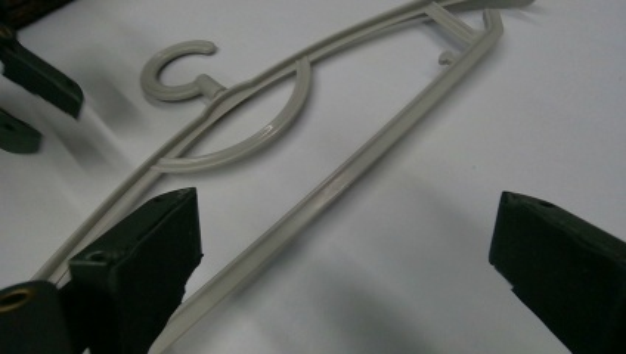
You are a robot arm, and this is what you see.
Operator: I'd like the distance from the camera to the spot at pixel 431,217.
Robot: Roughly 16.2cm.
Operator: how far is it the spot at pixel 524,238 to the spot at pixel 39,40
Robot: The distance is about 38.9cm.
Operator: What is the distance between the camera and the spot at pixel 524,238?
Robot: The camera is 7.9cm from the spot at pixel 524,238.
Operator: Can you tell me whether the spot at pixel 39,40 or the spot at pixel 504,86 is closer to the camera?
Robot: Pretty sure it's the spot at pixel 504,86.
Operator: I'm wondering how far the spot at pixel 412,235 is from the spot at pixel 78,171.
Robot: My estimate is 20.4cm.
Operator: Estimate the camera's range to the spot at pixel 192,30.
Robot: 27.1cm.
